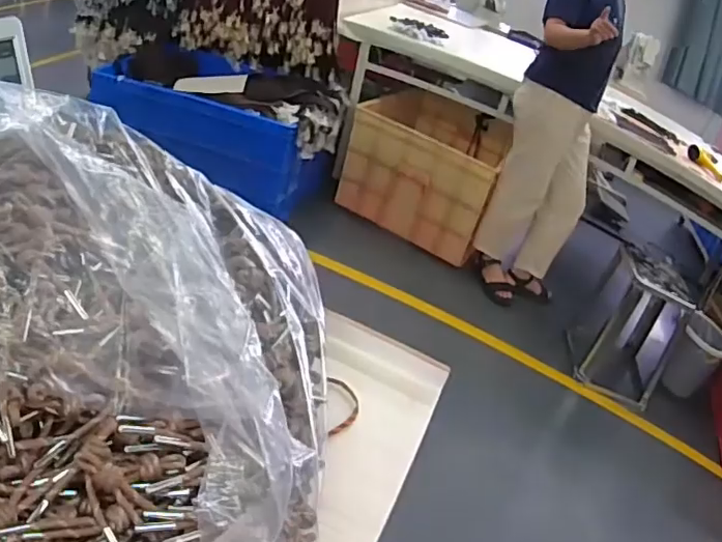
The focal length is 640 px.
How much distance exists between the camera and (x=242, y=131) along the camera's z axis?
2314mm

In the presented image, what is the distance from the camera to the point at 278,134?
7.394ft

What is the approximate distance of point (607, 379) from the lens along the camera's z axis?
2491mm

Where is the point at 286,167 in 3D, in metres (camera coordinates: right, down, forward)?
(-0.267, -0.386, 2.365)

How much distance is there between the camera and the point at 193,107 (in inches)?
88.30

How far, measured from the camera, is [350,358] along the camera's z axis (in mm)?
567

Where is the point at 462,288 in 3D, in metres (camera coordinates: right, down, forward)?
(0.454, 0.066, 2.805)

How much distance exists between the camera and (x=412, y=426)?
53.4 cm

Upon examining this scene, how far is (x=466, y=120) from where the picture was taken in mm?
3470

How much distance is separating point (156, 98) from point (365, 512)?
7.179 ft

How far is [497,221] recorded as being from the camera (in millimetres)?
2665

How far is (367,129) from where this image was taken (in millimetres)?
2683

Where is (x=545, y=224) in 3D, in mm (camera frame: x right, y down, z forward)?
(795, -211, 2621)
